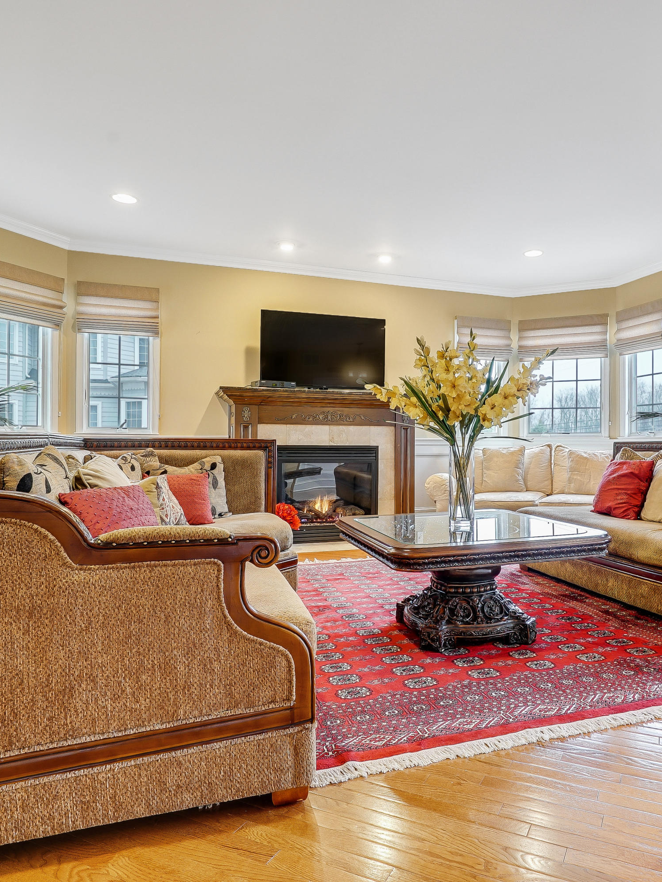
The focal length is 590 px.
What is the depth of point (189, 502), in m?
3.550
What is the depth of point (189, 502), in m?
3.550
